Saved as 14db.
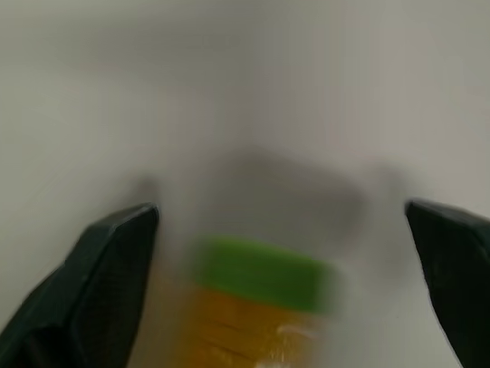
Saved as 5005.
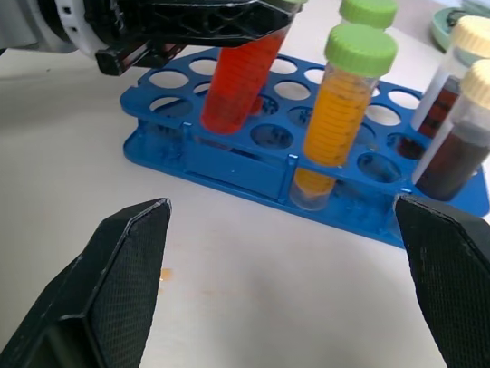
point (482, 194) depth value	8.5 inches
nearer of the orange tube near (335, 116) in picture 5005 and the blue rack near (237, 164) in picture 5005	the orange tube
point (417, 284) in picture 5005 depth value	3.4 inches
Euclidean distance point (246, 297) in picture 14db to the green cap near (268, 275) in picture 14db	0.3 inches
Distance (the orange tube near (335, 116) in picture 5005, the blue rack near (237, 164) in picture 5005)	2.8 inches
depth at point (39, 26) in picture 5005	7.3 inches
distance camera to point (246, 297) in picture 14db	3.6 inches
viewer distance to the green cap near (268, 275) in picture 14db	3.7 inches
